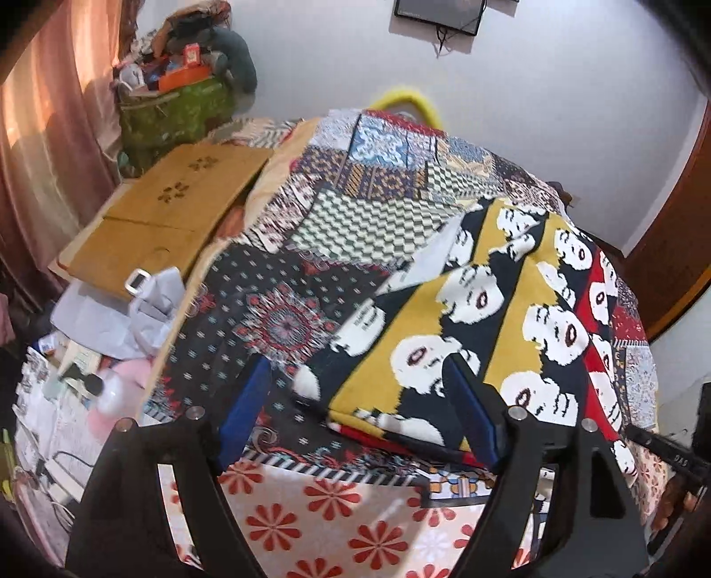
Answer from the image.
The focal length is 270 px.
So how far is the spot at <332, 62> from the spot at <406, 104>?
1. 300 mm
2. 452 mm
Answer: 2. 452 mm
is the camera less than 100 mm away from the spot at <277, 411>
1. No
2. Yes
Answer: 1. No
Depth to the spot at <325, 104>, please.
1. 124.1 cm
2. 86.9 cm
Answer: 1. 124.1 cm
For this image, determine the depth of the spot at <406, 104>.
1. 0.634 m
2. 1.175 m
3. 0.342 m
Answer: 2. 1.175 m
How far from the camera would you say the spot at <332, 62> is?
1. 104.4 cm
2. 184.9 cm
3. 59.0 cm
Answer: 1. 104.4 cm
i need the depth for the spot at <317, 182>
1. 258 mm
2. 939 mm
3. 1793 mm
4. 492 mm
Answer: 4. 492 mm
